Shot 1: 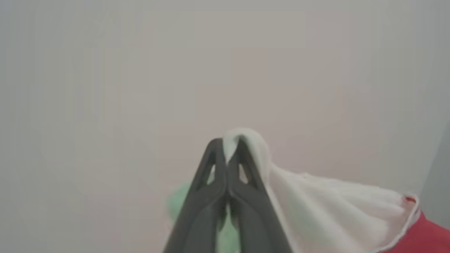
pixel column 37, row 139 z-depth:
0.266 m
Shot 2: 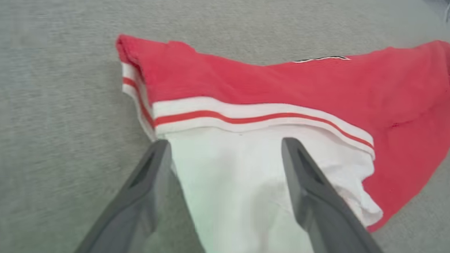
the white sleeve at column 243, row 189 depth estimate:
0.144 m
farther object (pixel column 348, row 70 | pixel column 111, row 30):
pixel column 348, row 70
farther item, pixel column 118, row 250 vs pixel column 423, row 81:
pixel column 423, row 81
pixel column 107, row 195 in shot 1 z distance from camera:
0.288 m
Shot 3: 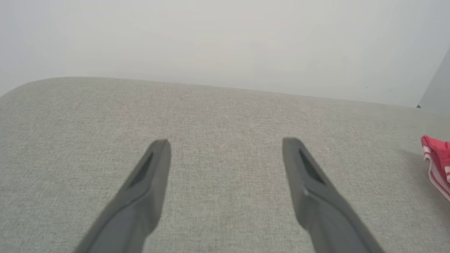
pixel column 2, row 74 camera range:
0.652 m
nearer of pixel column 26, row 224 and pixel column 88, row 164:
pixel column 26, row 224
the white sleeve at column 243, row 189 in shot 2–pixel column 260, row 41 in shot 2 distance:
0.151 m
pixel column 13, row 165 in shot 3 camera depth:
0.292 m
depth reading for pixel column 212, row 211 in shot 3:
0.262 m
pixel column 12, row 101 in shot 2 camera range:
0.151 m
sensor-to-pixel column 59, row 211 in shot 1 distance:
0.274 m
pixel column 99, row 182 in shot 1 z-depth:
0.283 m
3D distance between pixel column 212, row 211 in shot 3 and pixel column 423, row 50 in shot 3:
0.678 m
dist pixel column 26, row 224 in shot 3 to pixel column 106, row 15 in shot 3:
0.477 m
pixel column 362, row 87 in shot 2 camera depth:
0.255 m
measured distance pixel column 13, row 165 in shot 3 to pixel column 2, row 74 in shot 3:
0.507 m
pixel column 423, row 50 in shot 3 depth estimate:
0.645 m
